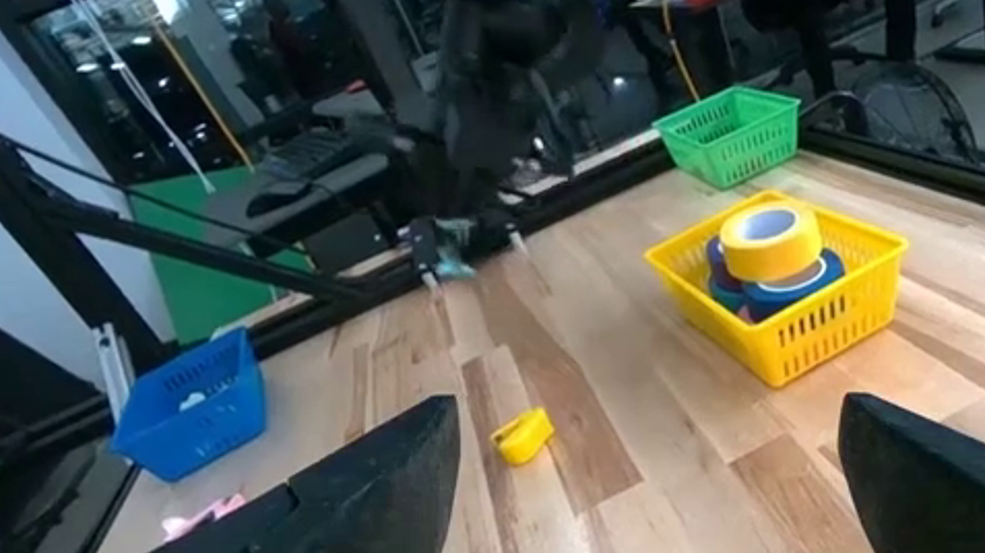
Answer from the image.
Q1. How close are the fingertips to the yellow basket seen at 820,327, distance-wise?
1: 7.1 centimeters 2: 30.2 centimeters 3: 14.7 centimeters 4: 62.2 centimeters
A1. 2

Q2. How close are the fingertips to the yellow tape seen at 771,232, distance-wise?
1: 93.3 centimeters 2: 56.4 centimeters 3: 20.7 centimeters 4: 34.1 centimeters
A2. 4

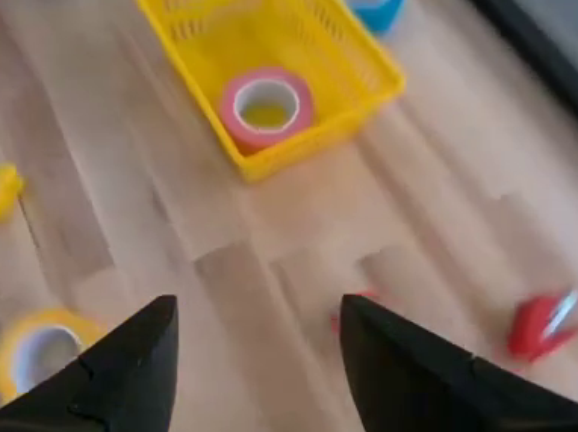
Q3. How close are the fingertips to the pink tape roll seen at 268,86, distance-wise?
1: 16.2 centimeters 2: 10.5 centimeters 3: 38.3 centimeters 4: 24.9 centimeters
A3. 4

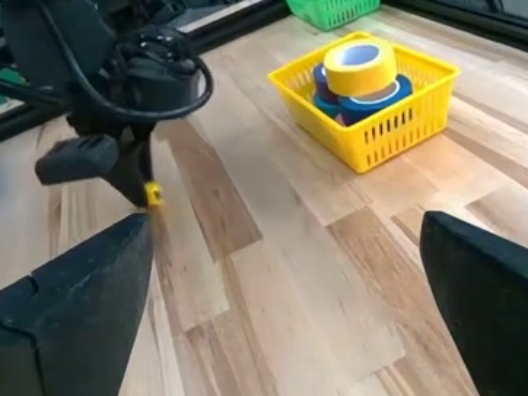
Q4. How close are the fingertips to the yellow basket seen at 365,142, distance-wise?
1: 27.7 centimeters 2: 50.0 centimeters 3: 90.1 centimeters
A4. 1

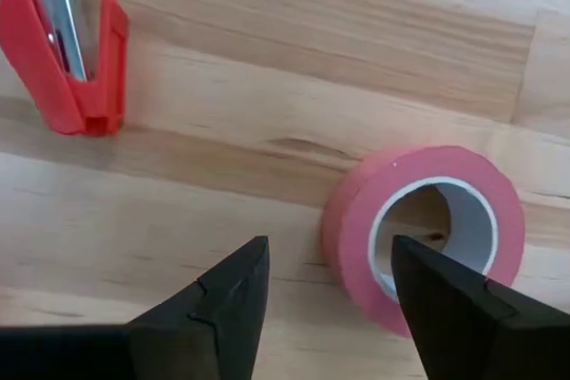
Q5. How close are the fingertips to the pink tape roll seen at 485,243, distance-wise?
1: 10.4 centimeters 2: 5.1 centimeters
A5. 2

